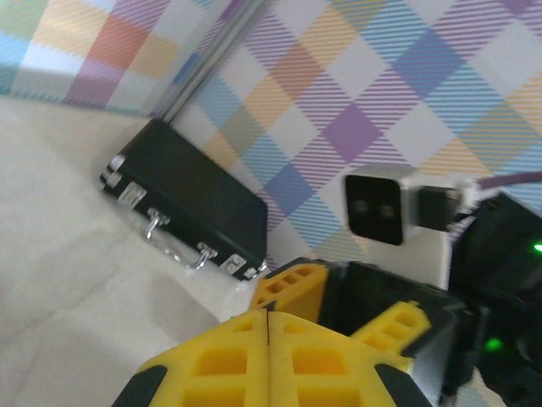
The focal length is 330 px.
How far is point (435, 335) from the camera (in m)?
0.14
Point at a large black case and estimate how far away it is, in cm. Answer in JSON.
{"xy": [161, 174], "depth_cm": 52.0}
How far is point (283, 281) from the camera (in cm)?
19.8
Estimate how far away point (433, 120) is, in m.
0.59
